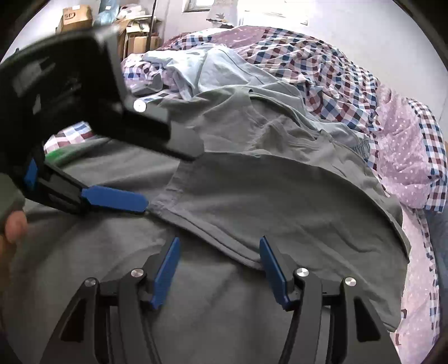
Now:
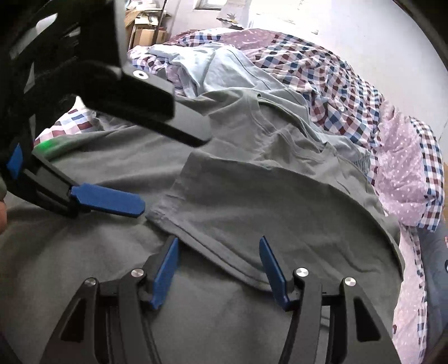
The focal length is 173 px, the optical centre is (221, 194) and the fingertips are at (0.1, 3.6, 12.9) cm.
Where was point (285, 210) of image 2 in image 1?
[278, 195]
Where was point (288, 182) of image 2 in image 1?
[280, 169]
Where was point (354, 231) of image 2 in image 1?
[351, 211]
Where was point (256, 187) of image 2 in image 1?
[249, 175]
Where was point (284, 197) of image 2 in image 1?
[277, 182]
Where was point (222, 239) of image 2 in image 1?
[218, 224]
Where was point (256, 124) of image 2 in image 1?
[249, 118]
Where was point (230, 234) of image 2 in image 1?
[225, 219]
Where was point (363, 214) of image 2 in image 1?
[360, 196]
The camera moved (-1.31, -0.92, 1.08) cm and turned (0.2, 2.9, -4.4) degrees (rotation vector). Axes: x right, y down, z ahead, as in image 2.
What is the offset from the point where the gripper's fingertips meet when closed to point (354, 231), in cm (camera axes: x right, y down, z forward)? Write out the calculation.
In image 1: (351, 211)
Lens distortion: too large to triangulate
Estimated depth ~ 13.4 cm
Right of the camera ~ 13.7 cm
Down from the camera ~ 3.8 cm
Offset = (right, down, depth) - fingertips = (13.7, 3.8, 13.4) - (0.1, 3.6, 12.9) = (13.6, 0.2, 0.5) cm
Is that point where the fingertips would close? no
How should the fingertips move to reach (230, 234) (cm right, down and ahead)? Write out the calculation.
In image 1: (225, 219)
Lens distortion: small
Without the rotation = (225, 219) rotated by (-0.2, -2.9, 4.4) degrees = (214, 220)
Shift in x = 214 - 230 = -16 px
Pixels from centre = 214 - 221 = -7 px
Depth = (focal length * move right - pixels from centre * move ahead) / shift = (173 * (-1.31) - (-7) * 1.08) / (-16) = (-226.63 - (-7.56)) / (-16) = -219.07 / (-16) = 13.7 cm
Right of the camera = (x - centre x) * depth / focal length = (230 - 221) * 13.7 / 173 = 0.7 cm
Down from the camera = (y - centre y) * depth / focal length = (234 - 194) * 13.7 / 173 = 3.2 cm
Offset = (right, down, depth) - fingertips = (0.7, 3.2, 13.7) - (0.1, 3.6, 12.9) = (0.6, -0.4, 0.8) cm
Is that point where the fingertips would close? maybe
